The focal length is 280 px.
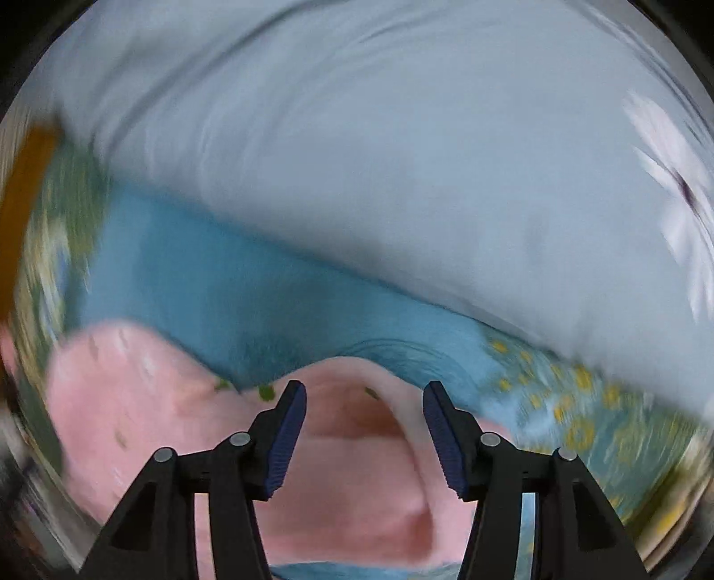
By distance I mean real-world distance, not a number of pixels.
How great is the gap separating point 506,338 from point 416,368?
0.247 ft

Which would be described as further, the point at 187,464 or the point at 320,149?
the point at 320,149

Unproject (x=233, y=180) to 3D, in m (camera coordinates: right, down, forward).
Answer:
(-0.109, -0.114, 0.198)

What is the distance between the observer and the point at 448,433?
82 mm

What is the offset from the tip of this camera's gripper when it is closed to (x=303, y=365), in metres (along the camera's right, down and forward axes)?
(-0.045, 0.004, 0.075)

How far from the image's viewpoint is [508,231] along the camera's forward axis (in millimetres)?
162

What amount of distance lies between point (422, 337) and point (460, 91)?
0.192m

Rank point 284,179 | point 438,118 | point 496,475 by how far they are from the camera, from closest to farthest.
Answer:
1. point 496,475
2. point 438,118
3. point 284,179

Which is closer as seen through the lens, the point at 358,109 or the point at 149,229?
the point at 358,109

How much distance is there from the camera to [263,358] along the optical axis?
20.7cm

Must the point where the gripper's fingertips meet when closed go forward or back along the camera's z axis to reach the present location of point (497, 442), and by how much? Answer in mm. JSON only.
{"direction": "back", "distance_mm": 59}

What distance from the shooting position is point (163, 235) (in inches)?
8.58

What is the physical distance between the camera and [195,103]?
0.166m

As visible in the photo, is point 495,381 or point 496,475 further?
point 495,381

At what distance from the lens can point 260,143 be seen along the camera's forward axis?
17.9cm

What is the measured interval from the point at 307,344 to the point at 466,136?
192 mm

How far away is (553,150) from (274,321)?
0.257 meters

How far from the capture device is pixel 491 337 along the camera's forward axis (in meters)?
0.193

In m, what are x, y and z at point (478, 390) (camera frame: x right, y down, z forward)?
(0.090, 0.060, 0.192)

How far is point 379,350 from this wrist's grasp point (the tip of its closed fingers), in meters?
0.072

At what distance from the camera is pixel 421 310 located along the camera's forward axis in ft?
0.646

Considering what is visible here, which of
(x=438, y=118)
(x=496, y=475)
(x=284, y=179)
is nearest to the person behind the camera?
(x=496, y=475)

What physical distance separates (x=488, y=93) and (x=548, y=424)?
0.911 ft

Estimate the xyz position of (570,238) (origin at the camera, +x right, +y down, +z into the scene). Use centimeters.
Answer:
(15.1, -5.3, 15.0)

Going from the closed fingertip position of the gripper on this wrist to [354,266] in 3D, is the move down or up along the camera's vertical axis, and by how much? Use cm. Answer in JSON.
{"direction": "up", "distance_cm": 7.1}

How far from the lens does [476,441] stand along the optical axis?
0.075 m

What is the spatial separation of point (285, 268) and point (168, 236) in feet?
0.458
